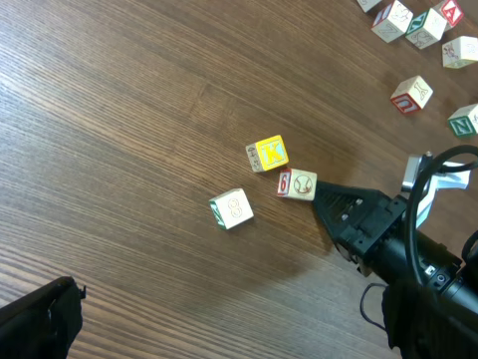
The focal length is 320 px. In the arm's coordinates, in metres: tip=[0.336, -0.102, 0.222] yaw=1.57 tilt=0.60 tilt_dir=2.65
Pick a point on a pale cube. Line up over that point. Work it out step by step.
Pale cube: at (230, 204)
Where the gripper would land: (162, 228)
Error right in the image ≈ 0.059 m
Error up in the image ≈ 0.025 m
Image right, in the arm's axes = (cos(yaw), sin(yaw)) = (cos(1.57), sin(1.57)) = (0.001, 1.000)
Image up, in the arm's axes = (-sin(yaw), cos(yaw)) = (-1.000, 0.001)
Move = error right · image right + error up · image up = 0.059 · (0.001, 1.000) + 0.025 · (-1.000, 0.001) = (-0.025, 0.059) m
Target = tip + move = (0.336, -0.102) + (-0.025, 0.059) = (0.311, -0.043) m
Distance to move = √((-0.025)² + 0.059²) = 0.064 m
Lined up already (within 0.02 m)? 0.064 ≥ 0.02, so no
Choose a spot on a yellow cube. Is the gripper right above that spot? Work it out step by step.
Yellow cube: at (268, 151)
Where the gripper would land: (162, 228)
Error right in the image ≈ 0.097 m
Error up in the image ≈ 0.078 m
Image right, in the arm's axes = (cos(yaw), sin(yaw)) = (cos(1.57), sin(1.57)) = (0.001, 1.000)
Image up, in the arm's axes = (-sin(yaw), cos(yaw)) = (-1.000, 0.001)
Move = error right · image right + error up · image up = 0.097 · (0.001, 1.000) + 0.078 · (-1.000, 0.001) = (-0.078, 0.097) m
Target = tip + move = (0.336, -0.102) + (-0.078, 0.097) = (0.258, -0.005) m
Distance to move = √((-0.078)² + 0.097²) = 0.124 m
Lined up (within 0.02 m)? 0.124 ≥ 0.02, so no
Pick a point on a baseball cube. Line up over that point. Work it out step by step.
Baseball cube: at (299, 180)
Where the gripper would land: (162, 228)
Error right in the image ≈ 0.132 m
Error up in the image ≈ 0.050 m
Image right, in the arm's axes = (cos(yaw), sin(yaw)) = (cos(1.57), sin(1.57)) = (0.001, 1.000)
Image up, in the arm's axes = (-sin(yaw), cos(yaw)) = (-1.000, 0.001)
Move = error right · image right + error up · image up = 0.132 · (0.001, 1.000) + 0.050 · (-1.000, 0.001) = (-0.050, 0.132) m
Target = tip + move = (0.336, -0.102) + (-0.050, 0.132) = (0.286, 0.030) m
Distance to move = √((-0.050)² + 0.132²) = 0.141 m
Lined up already (within 0.02 m)? 0.141 ≥ 0.02, so no
